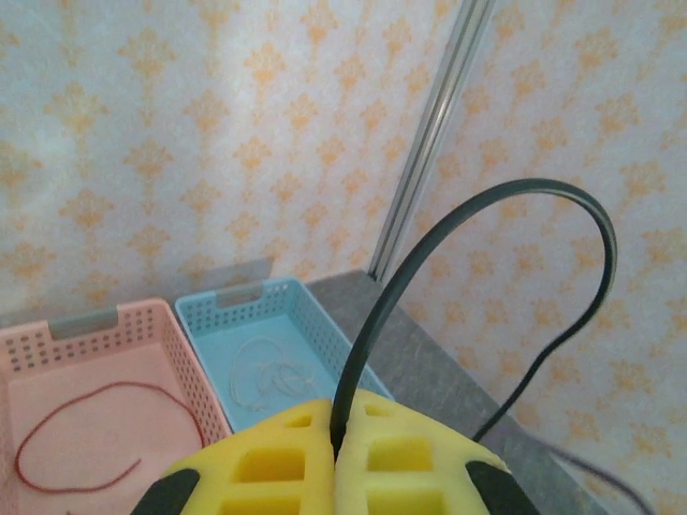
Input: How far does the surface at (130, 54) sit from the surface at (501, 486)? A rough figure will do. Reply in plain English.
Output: Roughly 20 in in a straight line.
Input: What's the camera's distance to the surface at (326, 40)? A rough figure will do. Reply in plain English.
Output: Estimated at 22 in.
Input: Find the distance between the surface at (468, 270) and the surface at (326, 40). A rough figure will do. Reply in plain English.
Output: About 19 in apart.
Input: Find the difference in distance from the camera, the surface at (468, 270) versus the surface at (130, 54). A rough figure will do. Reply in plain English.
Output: 14 in farther.
